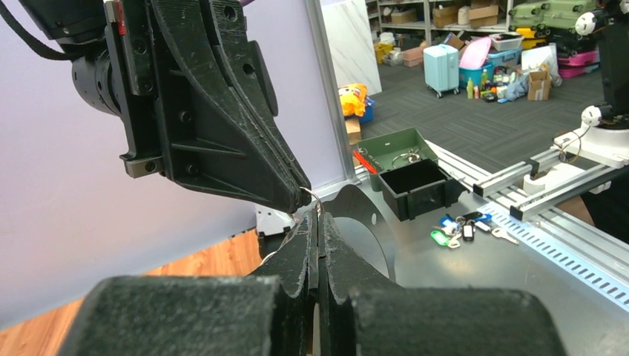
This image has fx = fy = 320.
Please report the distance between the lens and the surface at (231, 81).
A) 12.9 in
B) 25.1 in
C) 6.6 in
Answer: C
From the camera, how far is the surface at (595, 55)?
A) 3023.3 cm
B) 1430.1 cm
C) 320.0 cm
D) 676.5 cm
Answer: C
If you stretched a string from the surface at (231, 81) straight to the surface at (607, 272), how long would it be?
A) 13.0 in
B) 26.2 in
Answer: B
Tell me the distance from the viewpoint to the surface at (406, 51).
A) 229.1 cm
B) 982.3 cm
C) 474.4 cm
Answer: C
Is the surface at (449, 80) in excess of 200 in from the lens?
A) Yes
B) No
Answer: B
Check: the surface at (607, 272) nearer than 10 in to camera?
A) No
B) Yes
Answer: A
